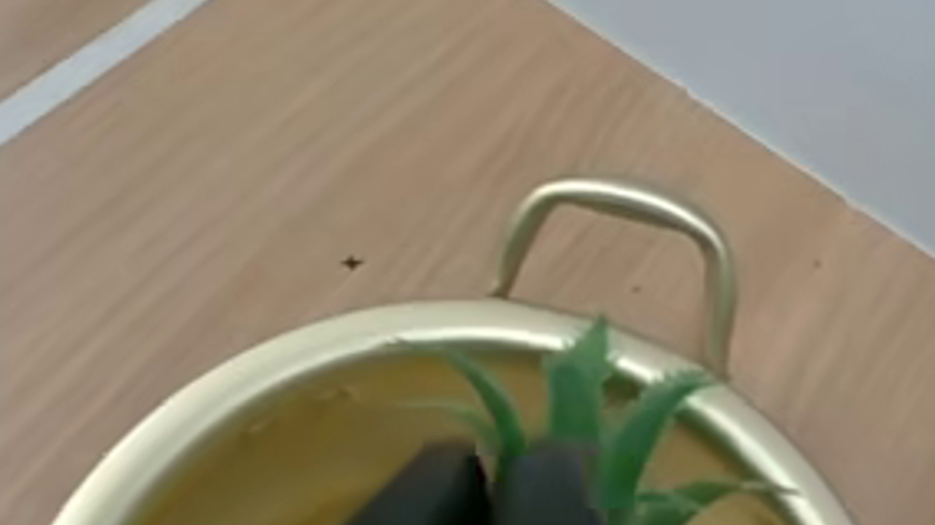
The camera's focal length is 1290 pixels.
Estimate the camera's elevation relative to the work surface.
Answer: 12 in.
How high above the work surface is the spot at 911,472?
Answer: 0 in.
